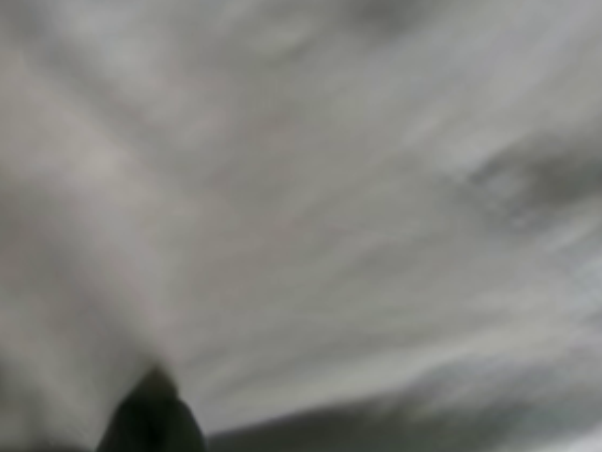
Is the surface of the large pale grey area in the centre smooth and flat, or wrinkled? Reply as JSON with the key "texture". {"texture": "wrinkled"}
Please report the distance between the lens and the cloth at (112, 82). 6.9 cm
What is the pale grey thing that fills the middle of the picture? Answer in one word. Cloth
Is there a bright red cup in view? No, there isn't one.
